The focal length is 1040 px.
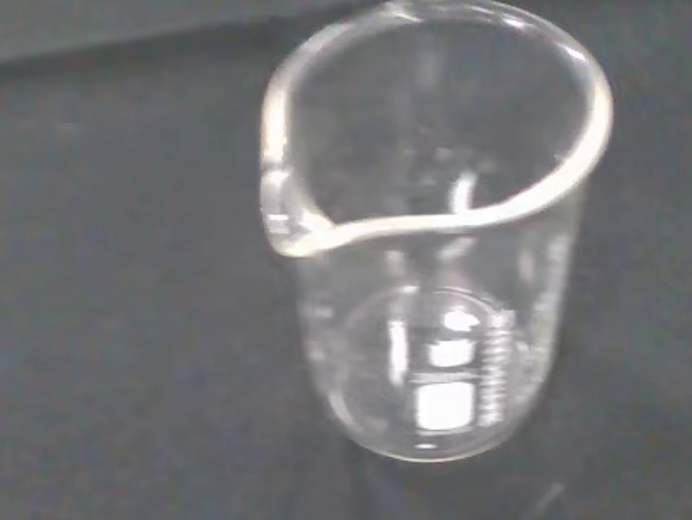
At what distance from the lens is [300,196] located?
0.210 meters

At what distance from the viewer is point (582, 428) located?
0.276 meters

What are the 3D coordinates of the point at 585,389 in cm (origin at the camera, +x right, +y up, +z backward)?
(6.5, -3.5, -28.3)

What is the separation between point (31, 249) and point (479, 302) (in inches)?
6.47

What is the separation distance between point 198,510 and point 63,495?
37 millimetres

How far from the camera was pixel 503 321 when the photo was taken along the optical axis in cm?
22.8

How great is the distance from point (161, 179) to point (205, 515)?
4.77 inches

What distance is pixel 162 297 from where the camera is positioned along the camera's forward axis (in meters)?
0.311

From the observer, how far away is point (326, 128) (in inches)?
9.35

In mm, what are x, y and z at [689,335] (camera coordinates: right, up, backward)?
(95, -21, -292)

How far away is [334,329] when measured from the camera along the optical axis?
9.40 inches

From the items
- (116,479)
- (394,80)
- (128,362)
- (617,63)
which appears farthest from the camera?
(617,63)

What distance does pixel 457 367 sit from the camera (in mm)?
237

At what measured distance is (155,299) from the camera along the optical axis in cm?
31.0

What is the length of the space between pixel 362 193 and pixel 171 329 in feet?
0.260

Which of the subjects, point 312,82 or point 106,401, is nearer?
point 312,82

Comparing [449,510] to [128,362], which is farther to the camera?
[128,362]

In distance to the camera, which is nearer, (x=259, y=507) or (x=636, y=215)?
(x=259, y=507)

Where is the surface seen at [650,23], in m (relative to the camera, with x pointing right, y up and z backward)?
(0.106, 0.083, -0.374)

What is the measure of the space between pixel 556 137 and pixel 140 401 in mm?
135

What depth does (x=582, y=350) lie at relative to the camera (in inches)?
11.45

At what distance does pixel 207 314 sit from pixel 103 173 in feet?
0.231

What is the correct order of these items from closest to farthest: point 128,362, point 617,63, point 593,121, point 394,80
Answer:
point 593,121 → point 394,80 → point 128,362 → point 617,63
